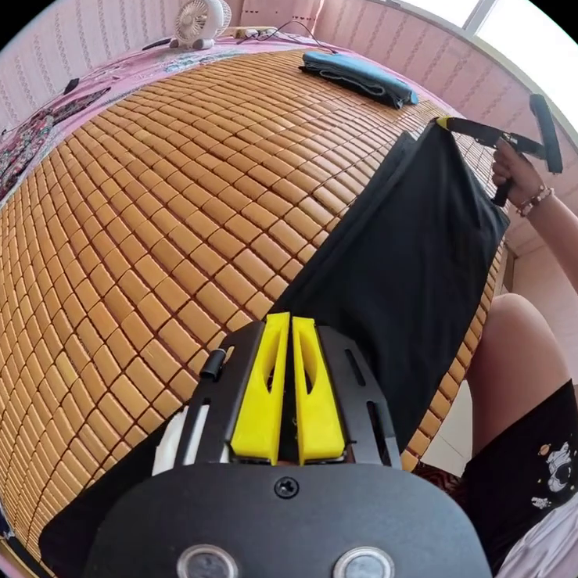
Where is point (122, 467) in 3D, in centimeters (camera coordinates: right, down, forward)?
(-14.2, 14.2, 11.1)

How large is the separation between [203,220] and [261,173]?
0.283ft

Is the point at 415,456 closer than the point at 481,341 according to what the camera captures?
Yes

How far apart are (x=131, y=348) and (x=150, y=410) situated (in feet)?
0.18

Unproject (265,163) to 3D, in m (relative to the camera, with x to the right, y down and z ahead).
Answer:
(-0.028, -0.148, 0.238)

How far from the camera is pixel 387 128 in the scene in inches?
12.22

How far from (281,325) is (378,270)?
13.1cm

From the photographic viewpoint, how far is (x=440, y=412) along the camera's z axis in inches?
6.46

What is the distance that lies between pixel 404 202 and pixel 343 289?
5.88 inches

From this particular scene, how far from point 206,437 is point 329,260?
6.75 inches

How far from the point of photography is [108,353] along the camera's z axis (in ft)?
0.49

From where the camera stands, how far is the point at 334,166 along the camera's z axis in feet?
0.81

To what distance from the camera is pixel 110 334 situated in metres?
0.16

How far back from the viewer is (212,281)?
18.4 cm

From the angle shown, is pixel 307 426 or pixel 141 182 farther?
pixel 141 182

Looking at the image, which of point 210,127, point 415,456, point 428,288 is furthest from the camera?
point 210,127

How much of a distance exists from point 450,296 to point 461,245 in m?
0.08

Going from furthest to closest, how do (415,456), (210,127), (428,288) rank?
(210,127) → (428,288) → (415,456)

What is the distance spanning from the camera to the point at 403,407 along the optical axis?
160 millimetres

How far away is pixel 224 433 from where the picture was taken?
0.06m

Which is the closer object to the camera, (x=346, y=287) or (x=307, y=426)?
(x=307, y=426)

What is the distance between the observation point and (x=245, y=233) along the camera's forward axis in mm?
203

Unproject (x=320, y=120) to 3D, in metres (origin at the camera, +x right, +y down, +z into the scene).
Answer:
(0.046, -0.261, 0.287)
